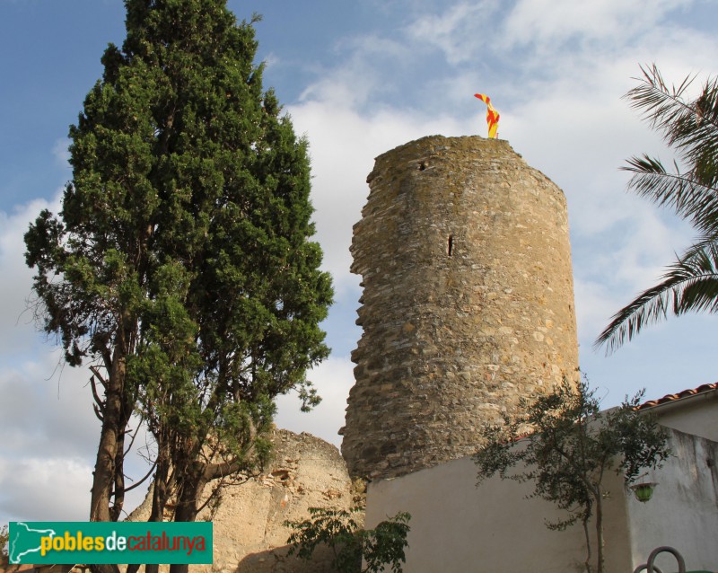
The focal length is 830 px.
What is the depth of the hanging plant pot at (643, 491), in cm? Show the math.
Edges: (630, 486), (655, 486)
Real size ≈ 21.0 cm
Size in pixels = 655 − 630 = 25 px
Distance from the camera = focal length × real size ÷ size in pixels = 830 × 21.0 ÷ 25 = 697.2 cm
